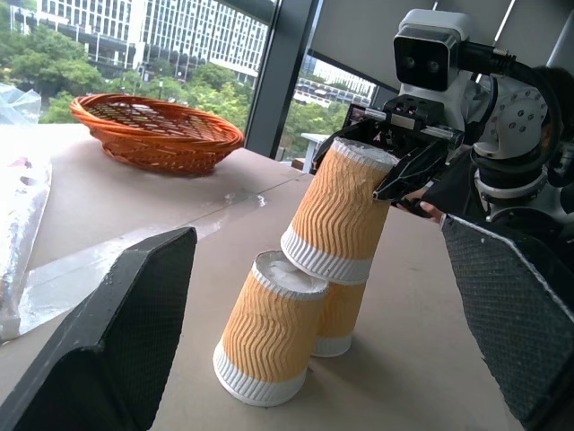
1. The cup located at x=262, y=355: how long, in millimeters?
My estimate is 89 millimeters.
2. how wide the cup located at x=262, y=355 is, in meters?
Around 0.059 meters across.
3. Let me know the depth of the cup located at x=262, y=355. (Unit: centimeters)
It's about 21.8 centimeters away.
